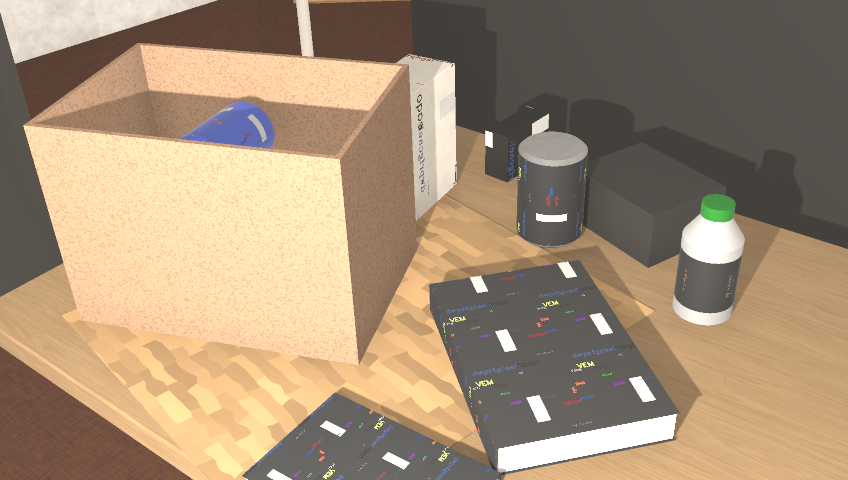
<question>2 metres: is the book at (548, 367) farther than that from the camera? Answer yes or no.</question>
<answer>no</answer>
<question>the depth at the box at (644, 201) (m)? Digits only.</question>
<answer>1.00</answer>
<question>Between the surface at (573, 280) and the box at (644, 201), what's the distance (m)? Digits only.</question>
<answer>0.13</answer>
<question>Which is the more distant of the can at (551, 189) and the surface at (598, 424)?</question>
<answer>can at (551, 189)</answer>
